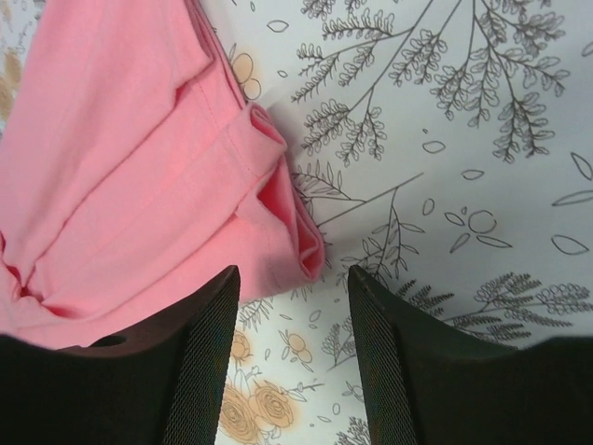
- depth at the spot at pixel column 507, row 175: 11.1 cm
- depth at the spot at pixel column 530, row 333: 11.9 cm
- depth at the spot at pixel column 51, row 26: 21.9 cm
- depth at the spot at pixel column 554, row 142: 10.3 cm
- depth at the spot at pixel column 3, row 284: 40.9 cm
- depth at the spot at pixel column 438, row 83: 11.6 cm
